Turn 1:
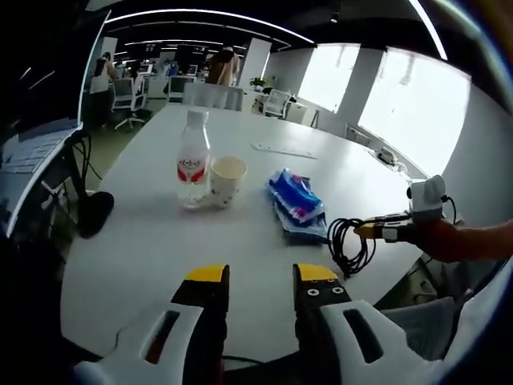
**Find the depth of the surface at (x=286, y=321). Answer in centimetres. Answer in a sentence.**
Its depth is about 17.8 centimetres.

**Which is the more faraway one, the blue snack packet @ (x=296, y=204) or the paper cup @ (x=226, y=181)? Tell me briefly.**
Farther: the blue snack packet

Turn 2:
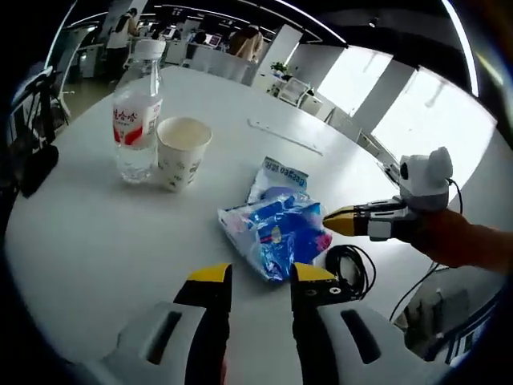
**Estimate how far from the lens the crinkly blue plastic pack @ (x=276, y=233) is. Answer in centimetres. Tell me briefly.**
About 19.1 centimetres.

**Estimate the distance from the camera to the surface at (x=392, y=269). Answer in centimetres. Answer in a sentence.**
I'd say 31.1 centimetres.

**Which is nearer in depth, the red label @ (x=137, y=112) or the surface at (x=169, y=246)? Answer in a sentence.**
The red label @ (x=137, y=112) is closest.

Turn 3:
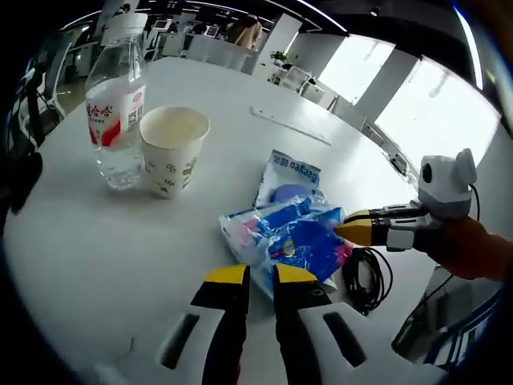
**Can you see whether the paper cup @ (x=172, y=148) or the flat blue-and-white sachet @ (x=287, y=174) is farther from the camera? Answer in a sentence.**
The farther one is the flat blue-and-white sachet.

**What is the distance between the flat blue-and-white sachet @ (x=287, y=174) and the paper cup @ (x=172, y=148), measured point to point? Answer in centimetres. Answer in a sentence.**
I'd say 19.4 centimetres.

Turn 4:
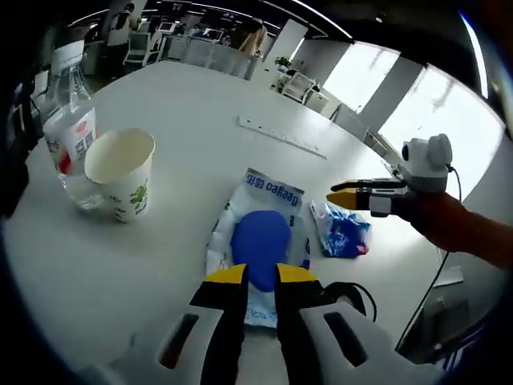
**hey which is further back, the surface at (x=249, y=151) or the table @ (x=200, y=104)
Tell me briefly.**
Probably the table @ (x=200, y=104).

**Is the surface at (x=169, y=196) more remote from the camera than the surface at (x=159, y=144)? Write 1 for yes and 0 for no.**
0

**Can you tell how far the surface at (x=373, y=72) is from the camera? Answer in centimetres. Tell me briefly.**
230.3 centimetres or so.

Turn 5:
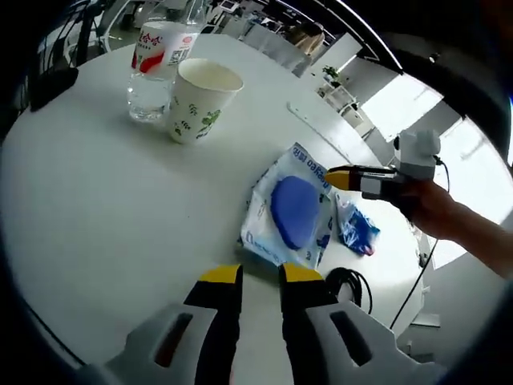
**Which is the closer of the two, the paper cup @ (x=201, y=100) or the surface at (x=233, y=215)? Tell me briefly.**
The paper cup @ (x=201, y=100), it seems.

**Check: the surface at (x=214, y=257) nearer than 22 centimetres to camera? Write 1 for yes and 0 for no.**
1

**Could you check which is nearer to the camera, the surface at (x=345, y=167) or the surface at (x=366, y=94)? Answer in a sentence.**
The surface at (x=345, y=167) is closest.

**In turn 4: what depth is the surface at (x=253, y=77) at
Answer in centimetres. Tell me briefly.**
253.4 centimetres from the camera.

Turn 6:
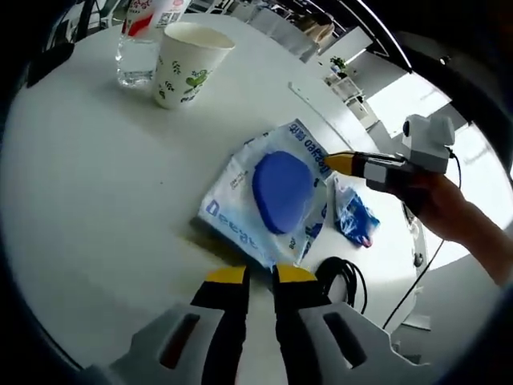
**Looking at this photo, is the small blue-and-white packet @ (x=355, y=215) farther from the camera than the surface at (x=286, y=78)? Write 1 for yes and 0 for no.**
0

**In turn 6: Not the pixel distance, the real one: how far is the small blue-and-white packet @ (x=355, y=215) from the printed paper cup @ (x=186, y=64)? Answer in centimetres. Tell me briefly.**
Roughly 32.2 centimetres.

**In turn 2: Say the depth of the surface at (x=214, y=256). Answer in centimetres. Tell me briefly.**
Somewhere near 17.4 centimetres.

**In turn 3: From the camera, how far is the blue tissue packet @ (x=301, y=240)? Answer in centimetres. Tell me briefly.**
Looks like 16.3 centimetres.

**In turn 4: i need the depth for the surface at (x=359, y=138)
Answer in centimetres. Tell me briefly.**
Looks like 139.8 centimetres.

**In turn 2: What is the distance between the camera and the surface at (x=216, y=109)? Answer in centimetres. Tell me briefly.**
Approximately 43.9 centimetres.

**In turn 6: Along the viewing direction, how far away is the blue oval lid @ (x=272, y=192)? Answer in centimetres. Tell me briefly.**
Roughly 16.7 centimetres.

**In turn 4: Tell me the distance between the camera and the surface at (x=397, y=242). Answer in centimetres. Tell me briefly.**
39.6 centimetres, roughly.

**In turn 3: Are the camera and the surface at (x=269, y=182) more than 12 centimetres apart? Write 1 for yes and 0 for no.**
1

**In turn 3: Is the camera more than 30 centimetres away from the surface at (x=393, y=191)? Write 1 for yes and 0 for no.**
1

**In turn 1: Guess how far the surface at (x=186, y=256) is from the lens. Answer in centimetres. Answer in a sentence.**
I'd say 21.9 centimetres.

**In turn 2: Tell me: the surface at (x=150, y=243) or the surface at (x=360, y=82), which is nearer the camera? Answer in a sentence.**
The surface at (x=150, y=243) is nearer.

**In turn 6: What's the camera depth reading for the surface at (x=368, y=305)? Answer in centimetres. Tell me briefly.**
Looks like 22.7 centimetres.

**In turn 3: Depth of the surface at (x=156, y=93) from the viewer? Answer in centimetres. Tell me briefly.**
Roughly 29.9 centimetres.

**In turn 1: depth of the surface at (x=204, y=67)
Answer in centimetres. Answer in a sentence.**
The surface at (x=204, y=67) sits about 255.4 centimetres away.

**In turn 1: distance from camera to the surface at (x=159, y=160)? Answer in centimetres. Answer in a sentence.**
I'd estimate 38.2 centimetres.

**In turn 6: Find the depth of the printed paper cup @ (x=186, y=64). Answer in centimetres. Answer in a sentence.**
That's 9.6 centimetres.

